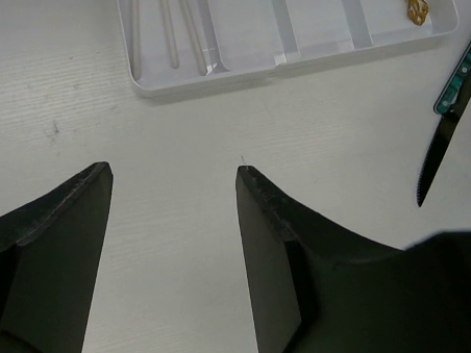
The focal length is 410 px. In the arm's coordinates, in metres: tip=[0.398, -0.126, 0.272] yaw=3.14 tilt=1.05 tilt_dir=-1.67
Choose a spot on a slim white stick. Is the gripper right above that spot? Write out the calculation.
Slim white stick: pixel (194, 35)
Where the gripper would land: (143, 185)
Offset right in the picture ≈ 0.048 m
Offset up in the picture ≈ 0.150 m
Picture right, in the arm's axes = (cos(yaw), sin(yaw)) = (cos(3.14), sin(3.14)) = (-1.000, 0.002)
Picture up, in the arm's axes = (-sin(yaw), cos(yaw)) = (-0.002, -1.000)
Move = offset right * picture right + offset up * picture up = 0.048 * (-1.000, 0.002) + 0.150 * (-0.002, -1.000) = (-0.048, -0.150) m
Goal = tip + move = (0.398, -0.126) + (-0.048, -0.150) = (0.350, -0.276) m
Length of the move = sqrt((-0.048)^2 + (-0.150)^2) = 0.157 m
Lined up (within 0.02 m)? 0.157 >= 0.02, so no
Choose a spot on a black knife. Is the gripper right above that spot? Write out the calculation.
Black knife: pixel (448, 124)
Where the gripper would land: (143, 185)
Offset right in the picture ≈ 0.331 m
Offset up in the picture ≈ 0.066 m
Picture right, in the arm's axes = (cos(yaw), sin(yaw)) = (cos(3.14), sin(3.14)) = (-1.000, 0.002)
Picture up, in the arm's axes = (-sin(yaw), cos(yaw)) = (-0.002, -1.000)
Move = offset right * picture right + offset up * picture up = 0.331 * (-1.000, 0.002) + 0.066 * (-0.002, -1.000) = (-0.331, -0.065) m
Goal = tip + move = (0.398, -0.126) + (-0.331, -0.065) = (0.067, -0.191) m
Length of the move = sqrt((-0.331)^2 + (-0.065)^2) = 0.337 m
Lined up (within 0.02 m)? 0.337 >= 0.02, so no
